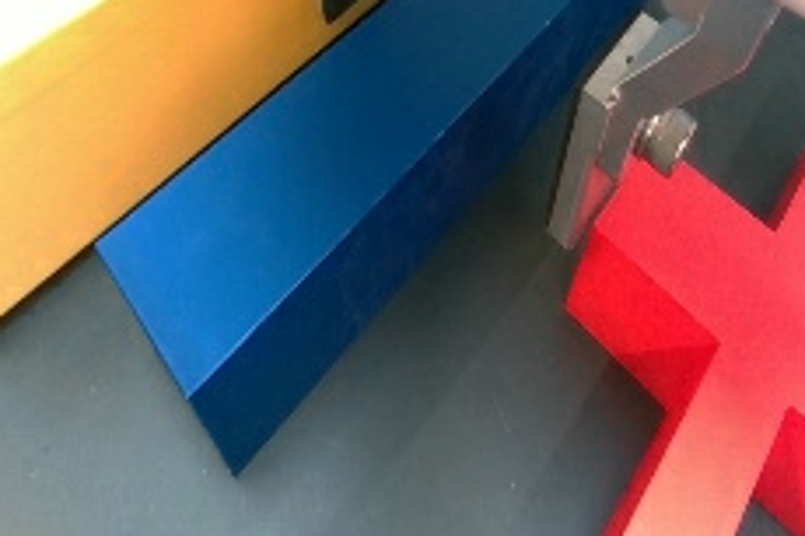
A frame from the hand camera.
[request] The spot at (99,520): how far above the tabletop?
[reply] approximately 0.0 in
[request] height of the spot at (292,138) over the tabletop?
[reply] approximately 1.4 in
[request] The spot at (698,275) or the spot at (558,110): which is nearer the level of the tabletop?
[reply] the spot at (558,110)
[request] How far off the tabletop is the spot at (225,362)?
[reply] approximately 1.4 in
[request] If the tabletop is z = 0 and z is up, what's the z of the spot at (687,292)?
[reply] approximately 1.2 in
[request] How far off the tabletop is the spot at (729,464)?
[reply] approximately 1.2 in
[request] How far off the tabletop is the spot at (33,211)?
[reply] approximately 0.8 in
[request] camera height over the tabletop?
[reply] approximately 5.3 in
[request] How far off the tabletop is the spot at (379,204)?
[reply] approximately 1.4 in
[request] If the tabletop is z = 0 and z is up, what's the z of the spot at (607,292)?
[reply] approximately 0.6 in
